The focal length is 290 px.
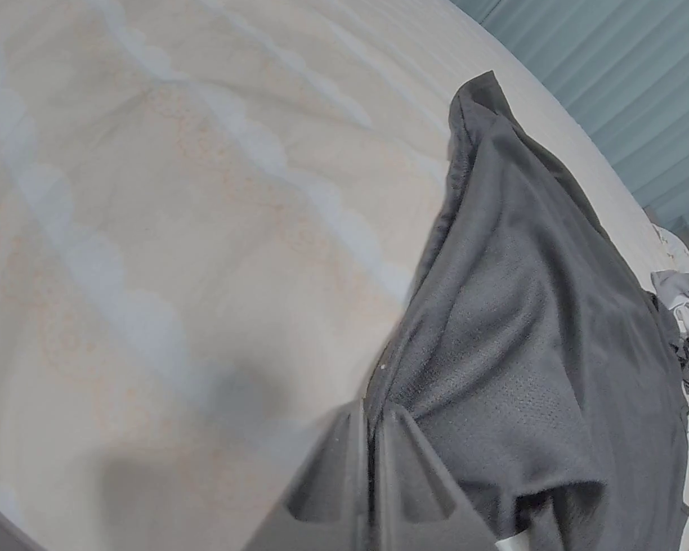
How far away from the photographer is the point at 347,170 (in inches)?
5.03

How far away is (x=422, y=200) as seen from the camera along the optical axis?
14.1cm

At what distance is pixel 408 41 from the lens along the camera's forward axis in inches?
10.40

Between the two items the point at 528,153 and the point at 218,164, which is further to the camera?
the point at 528,153

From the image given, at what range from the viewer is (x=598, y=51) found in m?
0.793

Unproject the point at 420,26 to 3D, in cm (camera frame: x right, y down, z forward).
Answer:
(10.4, -36.1, 32.8)

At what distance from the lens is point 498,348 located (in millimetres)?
113

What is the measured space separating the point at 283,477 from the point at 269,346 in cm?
3.8

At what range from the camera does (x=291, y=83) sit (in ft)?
0.461

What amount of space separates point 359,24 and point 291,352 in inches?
11.82

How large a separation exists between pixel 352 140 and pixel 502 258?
100 mm

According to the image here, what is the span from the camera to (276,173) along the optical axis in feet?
0.365

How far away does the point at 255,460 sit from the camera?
7.1 cm

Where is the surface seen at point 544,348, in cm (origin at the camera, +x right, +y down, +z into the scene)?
(9.7, 3.7, 12.3)

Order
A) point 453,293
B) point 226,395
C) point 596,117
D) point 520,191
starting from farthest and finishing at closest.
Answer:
point 596,117
point 520,191
point 453,293
point 226,395

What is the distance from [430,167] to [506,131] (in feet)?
0.349

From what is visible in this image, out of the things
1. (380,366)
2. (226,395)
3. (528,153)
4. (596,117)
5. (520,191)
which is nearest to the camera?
(226,395)

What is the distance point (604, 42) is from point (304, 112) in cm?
162.4

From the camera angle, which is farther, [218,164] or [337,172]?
[337,172]

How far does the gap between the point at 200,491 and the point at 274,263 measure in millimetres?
70

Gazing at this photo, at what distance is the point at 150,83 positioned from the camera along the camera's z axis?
99 mm

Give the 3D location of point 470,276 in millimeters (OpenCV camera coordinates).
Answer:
(59, 1, 129)
